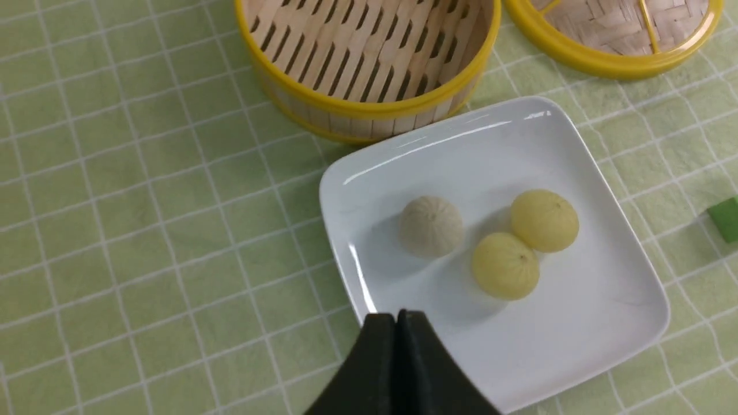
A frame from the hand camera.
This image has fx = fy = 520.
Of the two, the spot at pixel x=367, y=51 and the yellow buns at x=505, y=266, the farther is the spot at pixel x=367, y=51.
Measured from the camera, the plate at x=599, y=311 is 441 mm away.
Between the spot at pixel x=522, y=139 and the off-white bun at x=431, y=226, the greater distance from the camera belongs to the spot at pixel x=522, y=139.
